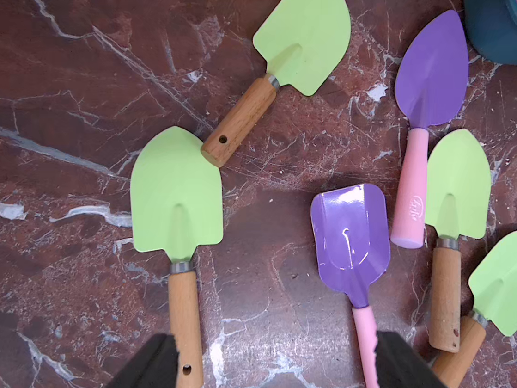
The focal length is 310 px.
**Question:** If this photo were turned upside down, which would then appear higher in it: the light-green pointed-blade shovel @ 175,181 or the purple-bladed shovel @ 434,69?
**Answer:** the light-green pointed-blade shovel

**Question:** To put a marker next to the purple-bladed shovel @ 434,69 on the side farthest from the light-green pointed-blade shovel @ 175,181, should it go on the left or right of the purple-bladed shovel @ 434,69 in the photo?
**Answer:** right

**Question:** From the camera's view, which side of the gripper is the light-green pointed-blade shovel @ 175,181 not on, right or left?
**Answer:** right

